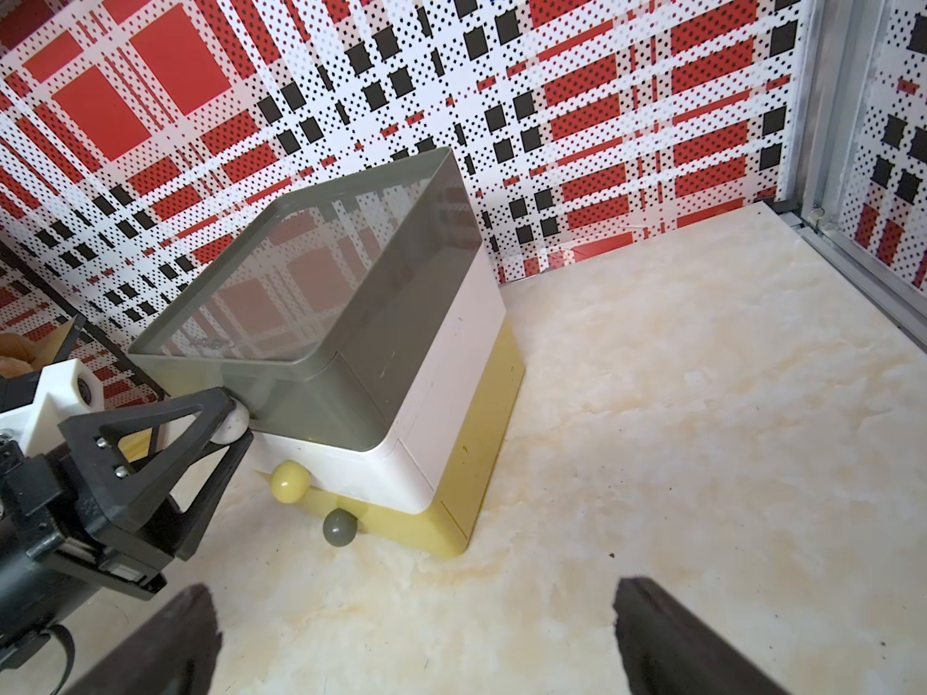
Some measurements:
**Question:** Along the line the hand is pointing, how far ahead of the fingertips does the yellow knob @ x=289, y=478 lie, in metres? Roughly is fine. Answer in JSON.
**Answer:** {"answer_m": 0.18}

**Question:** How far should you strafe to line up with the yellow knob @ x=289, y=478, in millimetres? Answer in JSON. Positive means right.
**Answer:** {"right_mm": -91}

